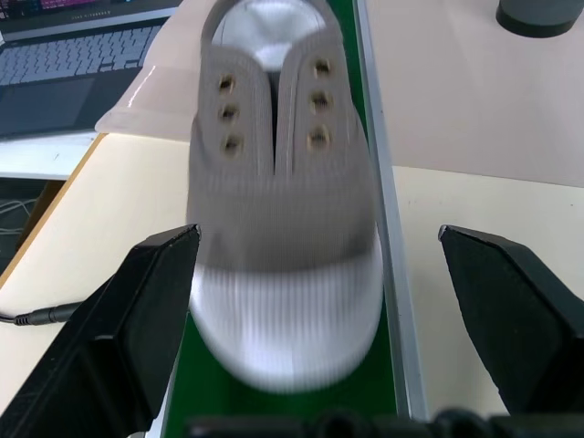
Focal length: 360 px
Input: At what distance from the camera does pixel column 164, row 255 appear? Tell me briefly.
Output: Roughly 77 mm from the viewpoint.
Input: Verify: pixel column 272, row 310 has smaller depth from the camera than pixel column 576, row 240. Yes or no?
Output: yes
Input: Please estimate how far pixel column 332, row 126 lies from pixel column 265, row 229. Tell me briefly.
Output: Just about 43 mm.
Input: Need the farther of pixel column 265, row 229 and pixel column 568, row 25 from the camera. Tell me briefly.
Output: Probably pixel column 568, row 25.
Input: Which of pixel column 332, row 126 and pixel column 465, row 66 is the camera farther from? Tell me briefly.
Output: Pixel column 465, row 66 sits farther back.
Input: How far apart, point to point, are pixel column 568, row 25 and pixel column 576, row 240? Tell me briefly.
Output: Somewhere around 209 mm.
